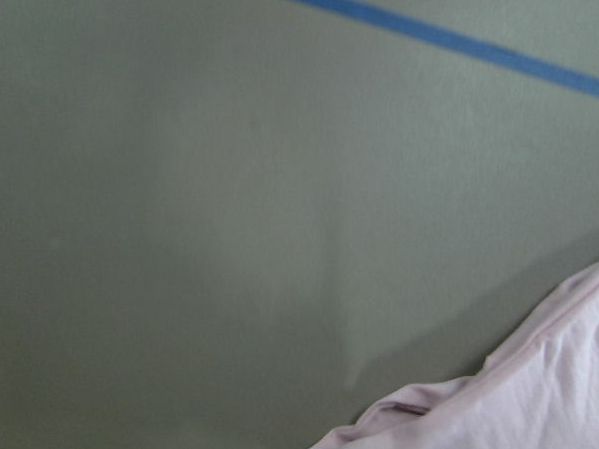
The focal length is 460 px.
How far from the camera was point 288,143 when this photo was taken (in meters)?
0.21

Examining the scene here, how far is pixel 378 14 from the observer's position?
0.755ft

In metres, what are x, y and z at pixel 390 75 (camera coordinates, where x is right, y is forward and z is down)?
(0.043, 0.222, -0.071)

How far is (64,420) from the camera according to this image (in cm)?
18.2

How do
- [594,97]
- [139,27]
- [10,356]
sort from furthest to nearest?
[594,97]
[139,27]
[10,356]

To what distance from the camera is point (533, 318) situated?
0.22 metres

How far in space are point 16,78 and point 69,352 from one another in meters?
0.12

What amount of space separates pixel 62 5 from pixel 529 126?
0.23 metres

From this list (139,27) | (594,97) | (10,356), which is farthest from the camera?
(594,97)

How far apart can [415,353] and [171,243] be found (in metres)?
0.12

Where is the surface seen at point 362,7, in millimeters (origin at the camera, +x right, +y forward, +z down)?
(31, 230, -107)

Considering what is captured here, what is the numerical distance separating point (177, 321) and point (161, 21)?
137 millimetres

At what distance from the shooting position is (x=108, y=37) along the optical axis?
0.699ft

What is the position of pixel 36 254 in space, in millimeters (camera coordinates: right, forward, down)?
(-110, 192, 13)

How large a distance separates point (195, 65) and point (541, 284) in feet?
0.62

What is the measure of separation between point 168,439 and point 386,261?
0.387ft

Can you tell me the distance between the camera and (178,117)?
0.677 feet

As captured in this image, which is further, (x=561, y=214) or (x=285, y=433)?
(x=561, y=214)

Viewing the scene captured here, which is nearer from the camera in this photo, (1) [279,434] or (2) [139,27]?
(1) [279,434]

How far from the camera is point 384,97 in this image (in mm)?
220

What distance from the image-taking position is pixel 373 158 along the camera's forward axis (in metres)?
0.21

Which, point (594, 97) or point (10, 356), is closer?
point (10, 356)

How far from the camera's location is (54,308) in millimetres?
189
